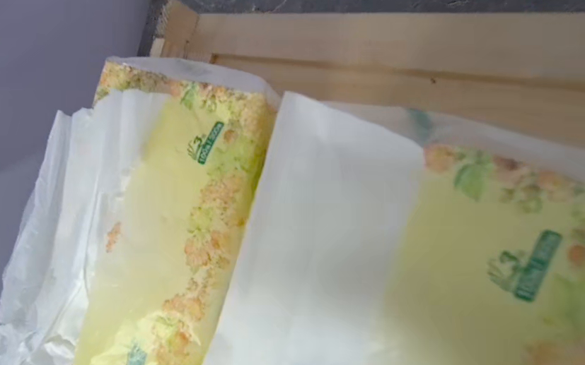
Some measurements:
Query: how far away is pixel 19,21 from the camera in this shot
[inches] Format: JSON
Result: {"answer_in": 22.8}
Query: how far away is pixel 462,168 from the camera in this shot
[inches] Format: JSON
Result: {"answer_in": 4.3}
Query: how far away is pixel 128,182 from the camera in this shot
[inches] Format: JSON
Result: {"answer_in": 6.4}
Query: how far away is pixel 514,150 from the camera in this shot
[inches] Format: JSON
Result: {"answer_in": 4.6}
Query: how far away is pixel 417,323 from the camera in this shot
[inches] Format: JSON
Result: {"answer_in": 4.1}
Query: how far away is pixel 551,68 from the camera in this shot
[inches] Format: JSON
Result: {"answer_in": 5.8}
